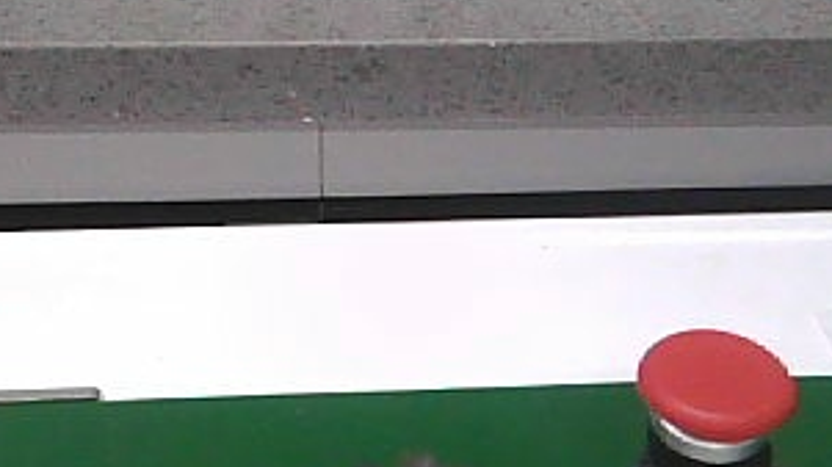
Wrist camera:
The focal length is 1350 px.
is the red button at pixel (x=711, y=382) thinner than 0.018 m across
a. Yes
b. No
b
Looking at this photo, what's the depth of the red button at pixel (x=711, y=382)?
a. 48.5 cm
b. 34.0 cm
b
